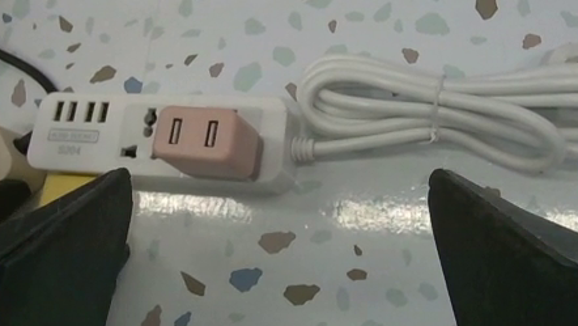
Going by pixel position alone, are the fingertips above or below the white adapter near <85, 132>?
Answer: The fingertips appear below the white adapter near <85, 132> in the picture.
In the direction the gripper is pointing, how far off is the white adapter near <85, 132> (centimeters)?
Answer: 10 centimeters.
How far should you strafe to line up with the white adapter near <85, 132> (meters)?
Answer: It comes to 0.11 meters left.
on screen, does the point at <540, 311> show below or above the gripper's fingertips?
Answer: In the 2D image, the point at <540, 311> is below the gripper's fingertips.
